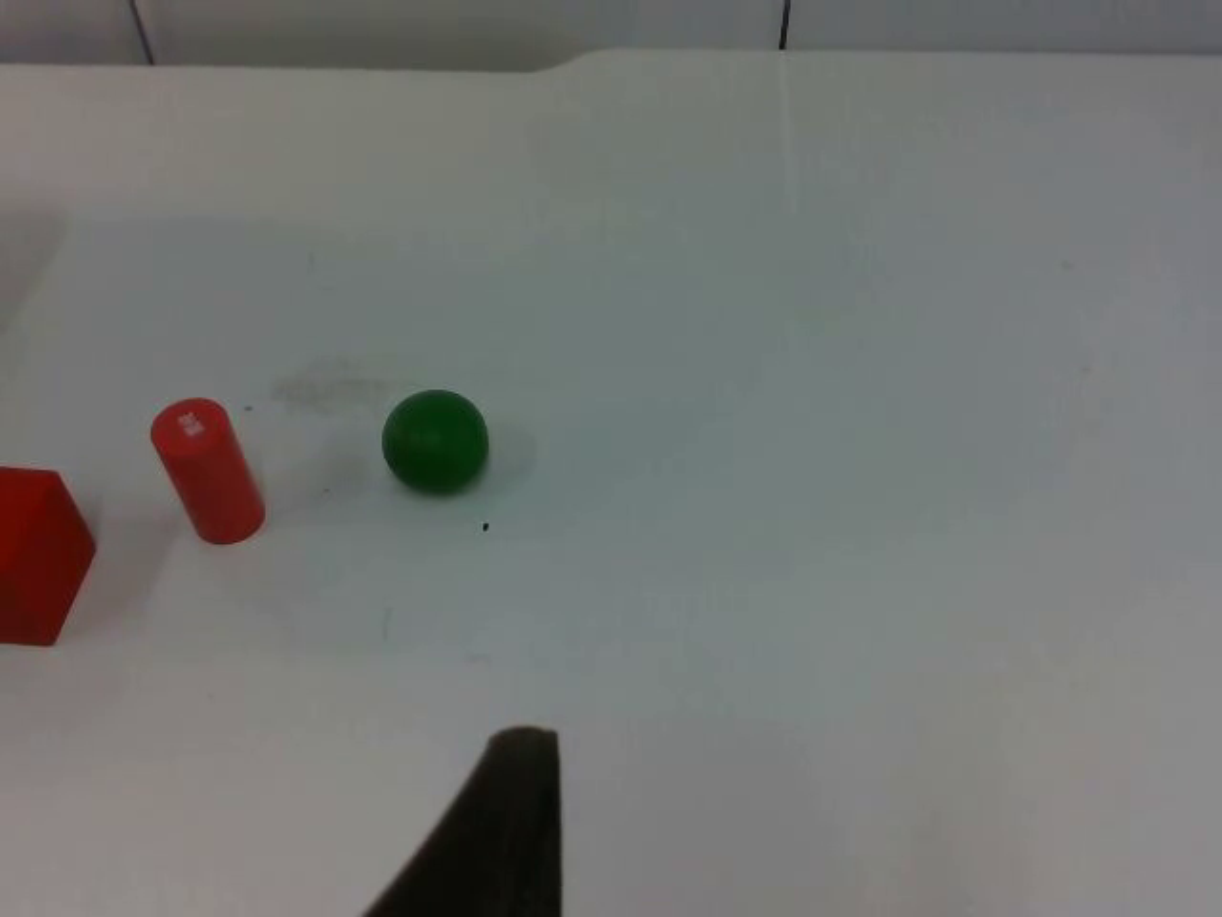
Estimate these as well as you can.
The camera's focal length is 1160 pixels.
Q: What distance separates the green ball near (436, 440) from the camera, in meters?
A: Somewhere near 0.474m.
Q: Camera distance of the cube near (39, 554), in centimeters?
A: Its depth is about 43.2cm.
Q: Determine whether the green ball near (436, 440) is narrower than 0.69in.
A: no
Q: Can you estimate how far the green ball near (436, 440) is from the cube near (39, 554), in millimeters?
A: About 152mm apart.
